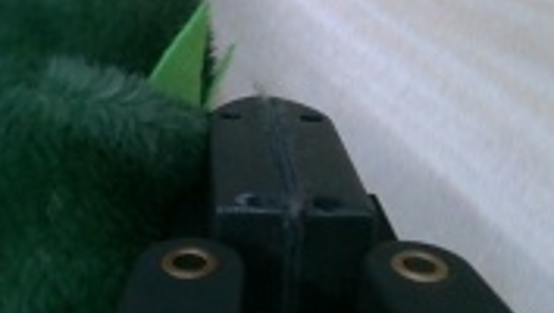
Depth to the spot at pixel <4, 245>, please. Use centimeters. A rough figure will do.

8 cm.

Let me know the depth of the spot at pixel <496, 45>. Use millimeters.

141 mm or so.

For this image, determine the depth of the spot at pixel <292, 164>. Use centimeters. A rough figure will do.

9 cm.

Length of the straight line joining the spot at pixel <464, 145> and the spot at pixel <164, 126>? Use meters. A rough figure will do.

It comes to 0.07 m.

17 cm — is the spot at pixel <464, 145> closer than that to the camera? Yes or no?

Yes

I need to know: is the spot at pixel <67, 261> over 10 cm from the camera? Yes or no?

No

